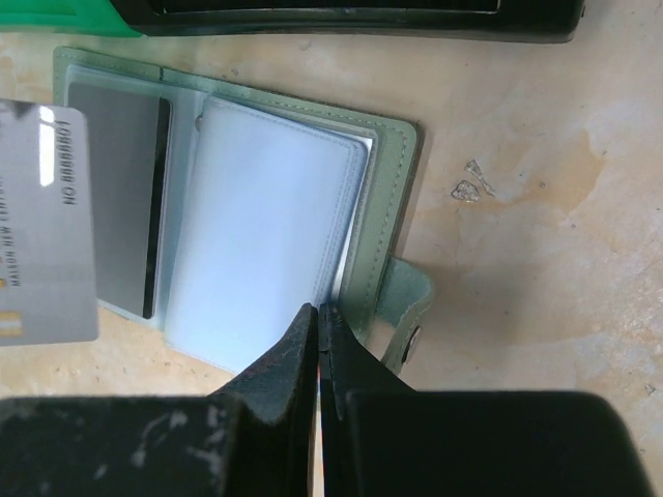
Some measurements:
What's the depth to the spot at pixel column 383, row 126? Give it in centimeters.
13.5 centimeters
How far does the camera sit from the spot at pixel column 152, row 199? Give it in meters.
0.170 meters
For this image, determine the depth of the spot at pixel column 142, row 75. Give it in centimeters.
16.8 centimeters
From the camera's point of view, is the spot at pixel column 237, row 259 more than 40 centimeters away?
no
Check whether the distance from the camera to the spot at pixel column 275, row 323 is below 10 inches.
yes
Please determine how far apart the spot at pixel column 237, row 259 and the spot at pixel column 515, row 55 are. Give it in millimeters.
106 millimeters
